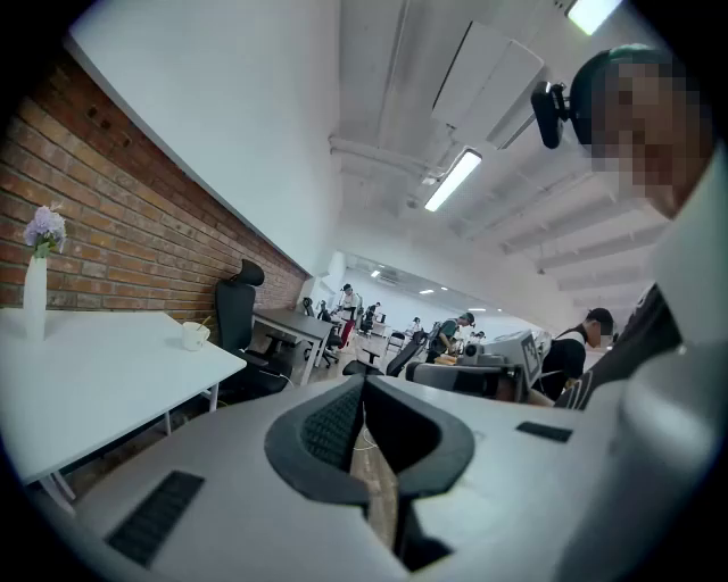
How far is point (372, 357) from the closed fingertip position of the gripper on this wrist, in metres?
2.179

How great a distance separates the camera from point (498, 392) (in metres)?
0.151

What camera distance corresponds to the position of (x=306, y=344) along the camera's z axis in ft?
10.893

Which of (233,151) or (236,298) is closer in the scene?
(233,151)

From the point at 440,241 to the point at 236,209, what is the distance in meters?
3.712

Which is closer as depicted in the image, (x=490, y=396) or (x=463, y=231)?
(x=490, y=396)

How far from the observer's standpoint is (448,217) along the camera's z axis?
10.437 feet

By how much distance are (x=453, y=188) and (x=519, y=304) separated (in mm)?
3738

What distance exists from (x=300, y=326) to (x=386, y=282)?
3648mm

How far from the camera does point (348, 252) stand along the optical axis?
3.447 meters

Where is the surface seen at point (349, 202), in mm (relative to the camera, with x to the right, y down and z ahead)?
(-312, -1895, 3474)

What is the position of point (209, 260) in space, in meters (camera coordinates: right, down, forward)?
(-1.004, -0.192, 0.889)

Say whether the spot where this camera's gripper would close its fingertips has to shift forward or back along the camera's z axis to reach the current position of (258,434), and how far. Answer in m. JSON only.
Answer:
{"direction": "back", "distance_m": 0.068}

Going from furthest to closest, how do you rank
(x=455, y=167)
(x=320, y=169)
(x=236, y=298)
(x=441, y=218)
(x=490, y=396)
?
(x=441, y=218), (x=320, y=169), (x=455, y=167), (x=236, y=298), (x=490, y=396)

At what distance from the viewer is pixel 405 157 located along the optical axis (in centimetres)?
159.3

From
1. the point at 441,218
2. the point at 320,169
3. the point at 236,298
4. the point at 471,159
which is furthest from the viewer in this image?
the point at 441,218

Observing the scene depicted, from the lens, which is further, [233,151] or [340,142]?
[340,142]

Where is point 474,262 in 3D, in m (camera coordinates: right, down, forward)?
(2.568, -0.657, 3.563)

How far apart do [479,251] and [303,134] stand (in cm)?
410.0

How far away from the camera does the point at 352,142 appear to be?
62.12 inches

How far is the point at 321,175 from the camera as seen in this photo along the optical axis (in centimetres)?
185.3

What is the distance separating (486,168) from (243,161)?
2.682 meters

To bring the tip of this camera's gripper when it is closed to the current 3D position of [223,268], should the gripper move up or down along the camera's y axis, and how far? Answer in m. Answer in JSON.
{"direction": "up", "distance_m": 0.210}

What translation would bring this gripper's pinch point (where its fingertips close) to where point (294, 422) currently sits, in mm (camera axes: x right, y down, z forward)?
(-34, -4, -58)

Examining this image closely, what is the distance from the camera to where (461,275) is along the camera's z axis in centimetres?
353.6

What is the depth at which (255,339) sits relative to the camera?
187.2 cm

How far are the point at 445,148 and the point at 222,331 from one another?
2683 mm
